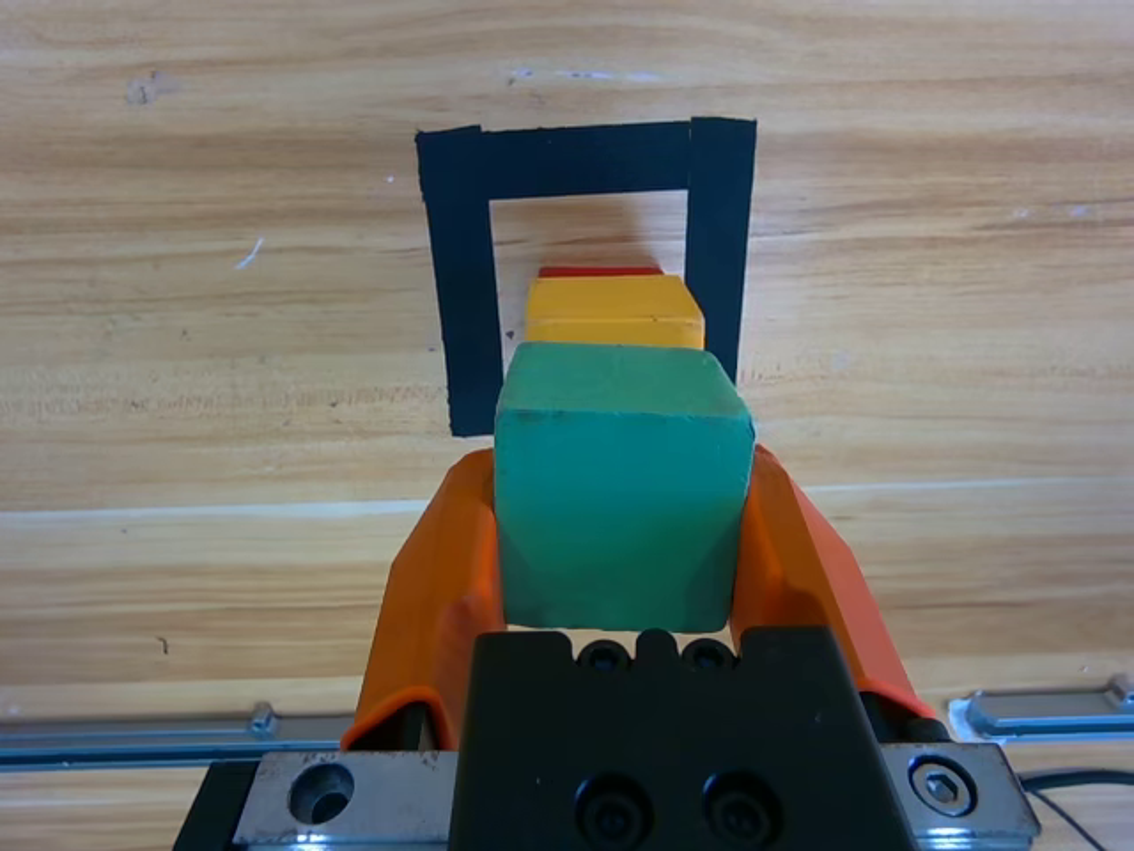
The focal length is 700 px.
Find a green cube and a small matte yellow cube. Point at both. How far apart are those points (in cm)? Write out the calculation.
Green cube: at (624, 442), depth ≈ 11.0 cm
Small matte yellow cube: at (621, 309), depth ≈ 16.2 cm
Gap in the image plane ≈ 3.0 cm
Depth gap = 16.2 − 11.0 = 5.2 cm
Distance = √(gap in the image plane² + depth gap²) = √(3.0² + 5.2²) = 6.0 cm
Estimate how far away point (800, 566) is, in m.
0.099
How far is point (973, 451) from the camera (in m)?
0.259
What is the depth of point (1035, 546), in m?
0.280
